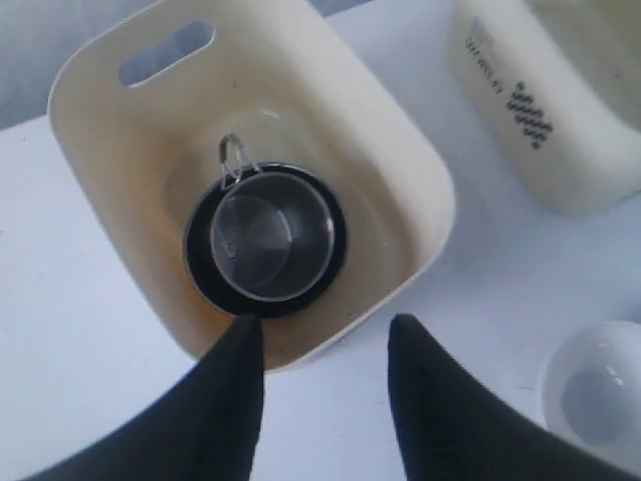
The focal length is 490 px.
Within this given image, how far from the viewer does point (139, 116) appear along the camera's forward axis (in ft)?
1.281

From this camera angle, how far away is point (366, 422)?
1.216 feet

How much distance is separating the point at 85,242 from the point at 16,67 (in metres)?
0.202

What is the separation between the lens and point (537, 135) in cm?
37.8

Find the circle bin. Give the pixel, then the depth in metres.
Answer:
[426,191], 0.318 metres

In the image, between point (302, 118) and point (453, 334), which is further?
point (302, 118)

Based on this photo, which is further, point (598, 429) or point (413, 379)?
point (598, 429)

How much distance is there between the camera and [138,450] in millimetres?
66

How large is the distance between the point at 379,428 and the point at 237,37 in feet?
1.027

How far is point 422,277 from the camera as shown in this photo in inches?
16.15

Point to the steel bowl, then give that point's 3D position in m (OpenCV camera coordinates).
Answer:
[201, 276], at (-0.089, 0.044, 0.377)

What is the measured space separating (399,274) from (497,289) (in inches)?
3.14

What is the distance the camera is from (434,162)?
291 millimetres

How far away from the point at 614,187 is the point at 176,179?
35.0 cm

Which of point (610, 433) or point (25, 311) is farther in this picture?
point (25, 311)

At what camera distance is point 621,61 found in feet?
1.131

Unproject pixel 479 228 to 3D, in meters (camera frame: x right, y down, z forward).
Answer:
(0.137, 0.009, 0.423)

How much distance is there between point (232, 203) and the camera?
0.415m

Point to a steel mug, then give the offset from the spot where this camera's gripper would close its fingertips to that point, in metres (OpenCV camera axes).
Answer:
(271, 235), offset (-0.042, -0.017, 0.305)

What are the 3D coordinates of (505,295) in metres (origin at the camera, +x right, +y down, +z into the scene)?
(0.151, 0.062, 0.402)
